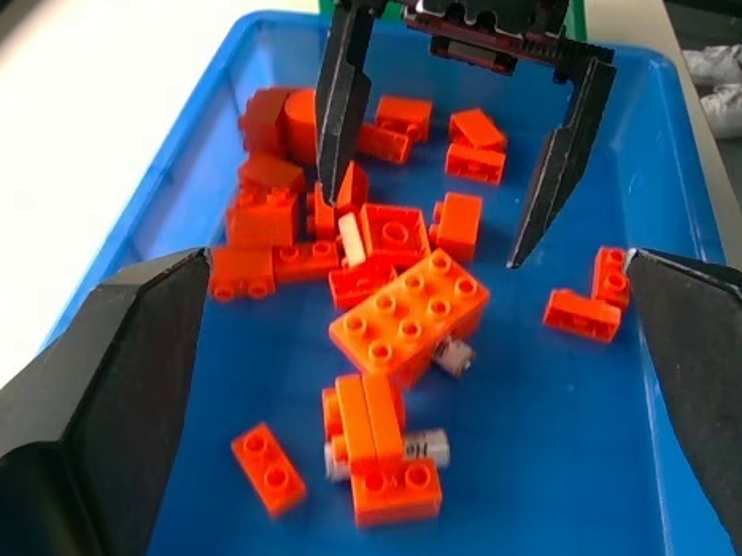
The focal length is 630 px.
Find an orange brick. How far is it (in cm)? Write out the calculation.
Position in the image: (270, 474)
Edges: (246, 434), (292, 506)
Size in the image = √((292 - 246)² + (506 - 434)²) = 85 px
Actual size ≈ 3.1 cm
Distance = focal length × actual size / size in the image = 630 × 3.1 / 85 = 23.0 cm
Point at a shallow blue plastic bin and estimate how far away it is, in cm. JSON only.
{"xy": [571, 490], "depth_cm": 23.1}
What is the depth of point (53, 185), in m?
0.332
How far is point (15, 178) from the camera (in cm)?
33.5
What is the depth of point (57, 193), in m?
0.327
